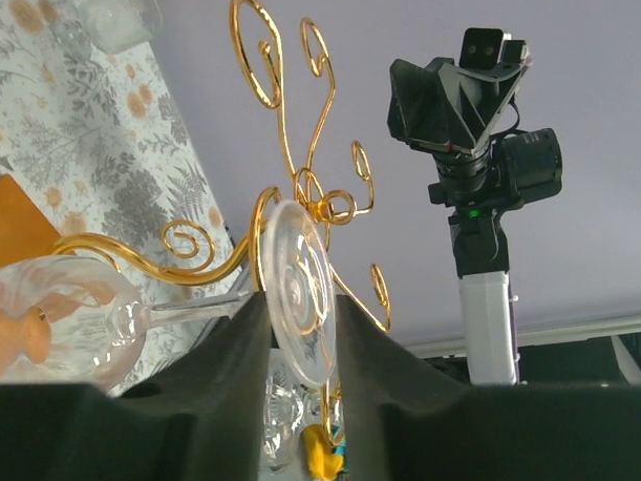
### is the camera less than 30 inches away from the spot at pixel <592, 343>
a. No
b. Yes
a.

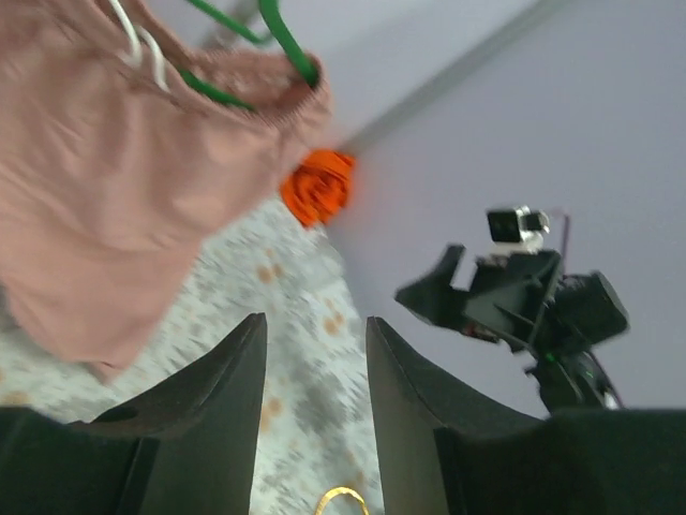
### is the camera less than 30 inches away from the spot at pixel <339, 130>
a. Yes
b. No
b.

